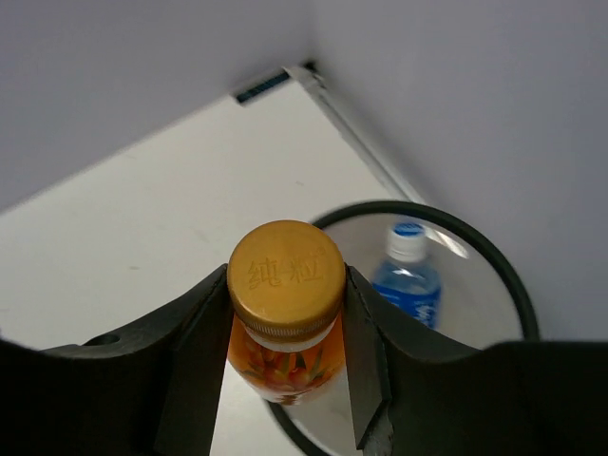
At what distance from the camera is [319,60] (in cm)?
68.6

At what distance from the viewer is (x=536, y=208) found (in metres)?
0.388

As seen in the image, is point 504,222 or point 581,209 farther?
point 504,222

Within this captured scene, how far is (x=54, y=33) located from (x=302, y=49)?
0.387 m

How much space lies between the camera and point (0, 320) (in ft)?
1.771

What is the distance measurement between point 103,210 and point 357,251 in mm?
469

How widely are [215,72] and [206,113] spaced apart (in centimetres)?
7.2

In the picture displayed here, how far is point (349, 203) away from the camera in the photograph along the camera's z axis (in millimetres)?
566

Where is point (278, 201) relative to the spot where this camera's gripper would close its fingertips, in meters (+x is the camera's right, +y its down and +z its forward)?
(-0.033, -0.066, 0.427)

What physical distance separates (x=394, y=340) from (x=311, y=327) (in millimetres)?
43

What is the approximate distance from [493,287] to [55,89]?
1.923 ft

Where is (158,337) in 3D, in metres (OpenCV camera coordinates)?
(-0.031, 0.022, 0.078)

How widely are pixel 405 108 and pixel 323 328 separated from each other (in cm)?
46.4

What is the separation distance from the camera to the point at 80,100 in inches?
21.11

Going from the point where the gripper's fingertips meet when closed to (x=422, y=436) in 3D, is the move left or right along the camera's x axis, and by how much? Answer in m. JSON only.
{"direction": "right", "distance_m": 0.025}

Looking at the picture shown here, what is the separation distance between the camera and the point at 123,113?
0.589m

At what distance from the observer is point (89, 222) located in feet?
1.938

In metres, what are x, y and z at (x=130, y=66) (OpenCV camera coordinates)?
(-0.253, -0.243, 0.536)

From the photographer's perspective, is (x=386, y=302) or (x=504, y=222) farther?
(x=504, y=222)

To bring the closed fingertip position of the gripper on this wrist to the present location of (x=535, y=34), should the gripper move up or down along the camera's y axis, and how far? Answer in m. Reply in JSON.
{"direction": "up", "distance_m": 0.177}

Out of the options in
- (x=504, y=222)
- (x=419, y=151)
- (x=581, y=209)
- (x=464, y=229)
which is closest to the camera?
(x=464, y=229)

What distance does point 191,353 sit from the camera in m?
0.090

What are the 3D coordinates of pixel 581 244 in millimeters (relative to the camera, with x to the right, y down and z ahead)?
(271, 11, 359)

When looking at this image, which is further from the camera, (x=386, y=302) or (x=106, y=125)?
(x=106, y=125)

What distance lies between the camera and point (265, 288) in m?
0.118

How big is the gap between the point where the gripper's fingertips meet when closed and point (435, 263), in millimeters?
186

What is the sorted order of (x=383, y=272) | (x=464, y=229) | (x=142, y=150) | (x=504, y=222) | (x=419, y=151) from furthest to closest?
(x=142, y=150)
(x=419, y=151)
(x=504, y=222)
(x=383, y=272)
(x=464, y=229)
